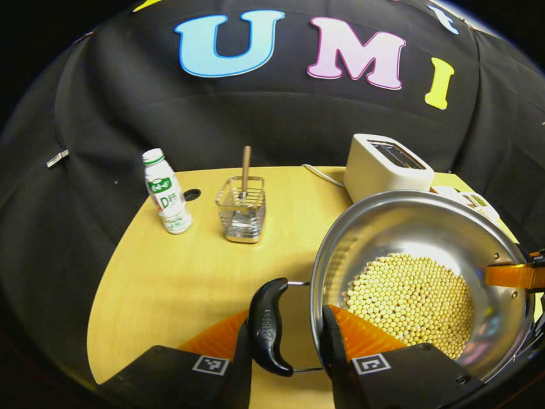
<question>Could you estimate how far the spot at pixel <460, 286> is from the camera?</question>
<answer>152 mm</answer>
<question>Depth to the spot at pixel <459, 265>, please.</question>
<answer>174 mm</answer>
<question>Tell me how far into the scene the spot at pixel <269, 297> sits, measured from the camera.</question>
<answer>120 mm</answer>
